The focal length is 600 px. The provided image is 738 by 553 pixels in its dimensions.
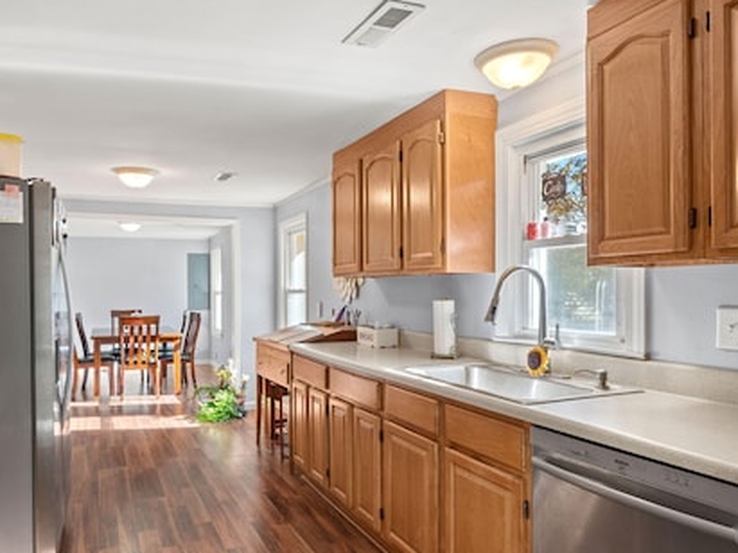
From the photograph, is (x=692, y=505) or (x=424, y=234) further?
(x=424, y=234)

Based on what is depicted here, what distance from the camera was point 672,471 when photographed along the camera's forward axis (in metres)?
1.40

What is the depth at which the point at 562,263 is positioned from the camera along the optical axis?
274cm

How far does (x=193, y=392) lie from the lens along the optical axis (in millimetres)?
6854

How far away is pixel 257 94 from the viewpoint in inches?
113

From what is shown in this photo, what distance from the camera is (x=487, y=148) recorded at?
2.97 m

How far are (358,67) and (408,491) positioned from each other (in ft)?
5.96

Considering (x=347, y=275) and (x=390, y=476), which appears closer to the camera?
(x=390, y=476)

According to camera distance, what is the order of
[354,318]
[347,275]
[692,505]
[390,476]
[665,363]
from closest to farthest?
[692,505] → [665,363] → [390,476] → [347,275] → [354,318]

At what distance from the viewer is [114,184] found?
16.8 feet

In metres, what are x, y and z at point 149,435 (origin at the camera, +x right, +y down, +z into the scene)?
(-1.83, 1.33, 4.80)

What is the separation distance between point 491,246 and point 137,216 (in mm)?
4156

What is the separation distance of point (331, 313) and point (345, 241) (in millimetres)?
1362

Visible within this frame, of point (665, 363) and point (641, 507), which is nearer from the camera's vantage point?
point (641, 507)

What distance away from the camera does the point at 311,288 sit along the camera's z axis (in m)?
5.49

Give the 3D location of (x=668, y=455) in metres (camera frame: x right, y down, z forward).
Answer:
(0.67, 0.41, 1.40)

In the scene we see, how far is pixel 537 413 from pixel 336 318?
315 centimetres

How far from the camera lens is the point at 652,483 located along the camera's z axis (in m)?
1.45

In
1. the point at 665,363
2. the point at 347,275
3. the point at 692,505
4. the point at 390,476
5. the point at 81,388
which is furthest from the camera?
the point at 81,388

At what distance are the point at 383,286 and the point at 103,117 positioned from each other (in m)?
2.05

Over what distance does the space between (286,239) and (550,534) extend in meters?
4.90

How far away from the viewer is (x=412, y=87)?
9.46ft

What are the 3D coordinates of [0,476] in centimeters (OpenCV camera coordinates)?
(-148, 80, 225)
